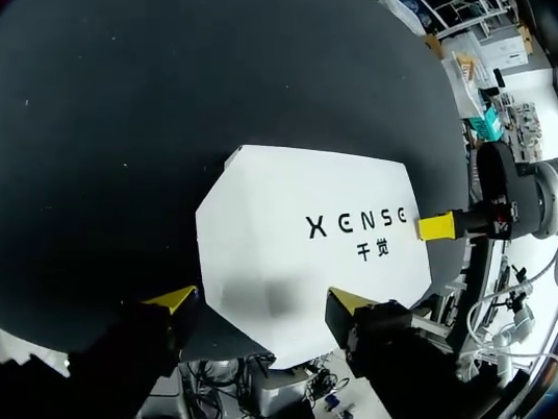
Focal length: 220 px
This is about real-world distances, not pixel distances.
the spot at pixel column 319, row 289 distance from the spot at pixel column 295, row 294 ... 0.7 in
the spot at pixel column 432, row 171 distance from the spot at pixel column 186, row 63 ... 16.2 in
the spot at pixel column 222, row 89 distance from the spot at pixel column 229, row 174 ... 3.7 in
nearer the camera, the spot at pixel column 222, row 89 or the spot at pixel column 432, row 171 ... the spot at pixel column 222, row 89
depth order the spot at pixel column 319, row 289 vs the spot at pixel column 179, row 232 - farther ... the spot at pixel column 179, row 232
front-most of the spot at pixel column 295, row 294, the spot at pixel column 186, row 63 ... the spot at pixel column 295, row 294
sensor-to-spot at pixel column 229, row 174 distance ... 5.5 in
